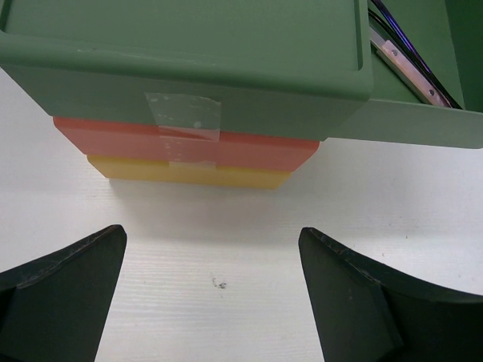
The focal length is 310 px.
### how far r the fingers from the stacked drawers at (187,48)
Options: 10 cm | 21 cm | 4 cm | 2 cm
10 cm

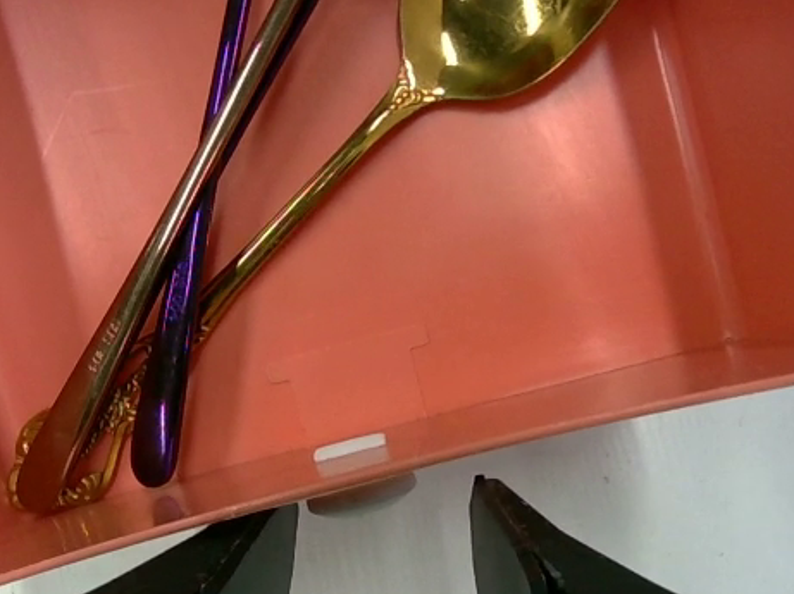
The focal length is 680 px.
### how far r the fingers from the gold spoon at (498,23)
Options: 20 cm | 10 cm
10 cm

